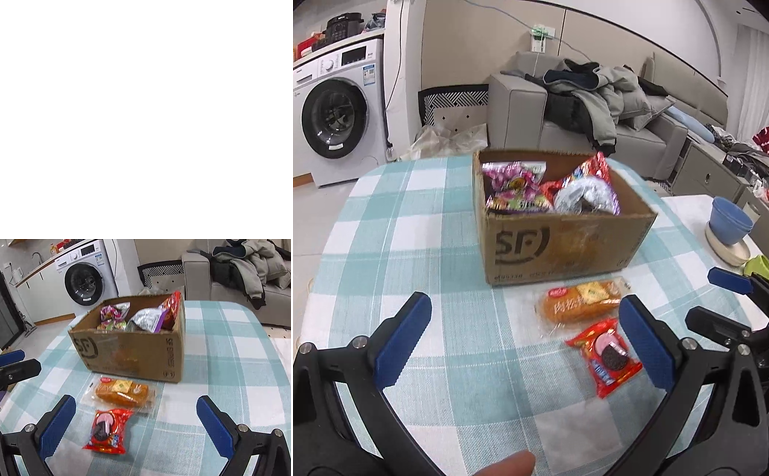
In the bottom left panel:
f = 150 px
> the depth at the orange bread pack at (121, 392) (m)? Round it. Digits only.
0.22
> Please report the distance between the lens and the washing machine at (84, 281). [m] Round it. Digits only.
1.34
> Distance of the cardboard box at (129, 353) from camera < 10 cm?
no
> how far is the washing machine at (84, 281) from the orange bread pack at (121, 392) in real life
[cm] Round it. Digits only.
156
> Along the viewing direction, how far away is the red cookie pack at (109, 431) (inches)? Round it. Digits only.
7
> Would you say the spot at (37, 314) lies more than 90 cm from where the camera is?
yes
